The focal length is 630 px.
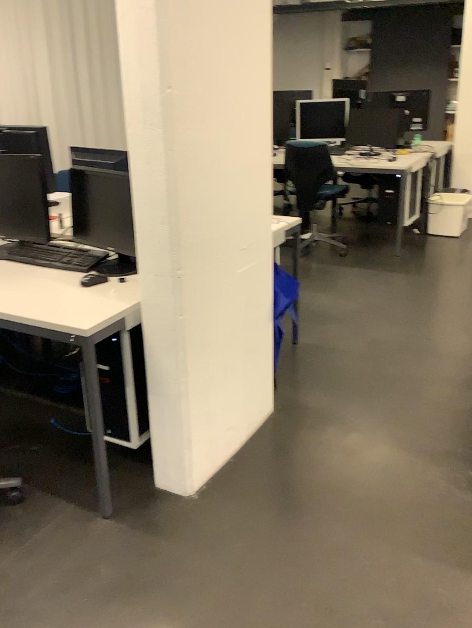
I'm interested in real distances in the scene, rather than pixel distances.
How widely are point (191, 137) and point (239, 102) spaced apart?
327 mm

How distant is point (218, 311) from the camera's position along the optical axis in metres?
2.32

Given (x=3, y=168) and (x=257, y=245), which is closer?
(x=257, y=245)

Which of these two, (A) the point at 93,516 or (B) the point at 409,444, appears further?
(B) the point at 409,444

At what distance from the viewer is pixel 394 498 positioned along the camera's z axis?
7.66 ft

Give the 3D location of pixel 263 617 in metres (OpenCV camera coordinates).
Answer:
(0.08, 0.87, 1.84)

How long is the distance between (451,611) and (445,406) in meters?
1.20

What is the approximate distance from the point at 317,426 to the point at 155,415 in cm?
81

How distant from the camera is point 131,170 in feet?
6.46

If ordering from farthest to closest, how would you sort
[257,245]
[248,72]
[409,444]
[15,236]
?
[15,236] → [409,444] → [257,245] → [248,72]

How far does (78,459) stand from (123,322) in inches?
29.8

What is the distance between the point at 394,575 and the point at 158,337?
1.06 metres

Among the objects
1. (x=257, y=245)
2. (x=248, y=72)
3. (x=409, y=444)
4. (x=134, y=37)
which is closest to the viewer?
(x=134, y=37)

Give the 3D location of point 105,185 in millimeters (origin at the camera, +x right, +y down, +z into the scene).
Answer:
(-528, -518, 2528)

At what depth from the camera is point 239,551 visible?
6.86ft

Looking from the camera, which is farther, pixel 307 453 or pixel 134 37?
pixel 307 453

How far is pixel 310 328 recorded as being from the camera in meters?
3.82

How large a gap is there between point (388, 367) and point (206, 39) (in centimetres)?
198

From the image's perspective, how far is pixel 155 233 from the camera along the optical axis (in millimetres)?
2041

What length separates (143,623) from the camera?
183 centimetres

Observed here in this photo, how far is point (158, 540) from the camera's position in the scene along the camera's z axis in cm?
215

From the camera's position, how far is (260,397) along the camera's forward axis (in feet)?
9.02

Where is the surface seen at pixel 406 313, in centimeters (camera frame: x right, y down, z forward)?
(107, 0, 399)
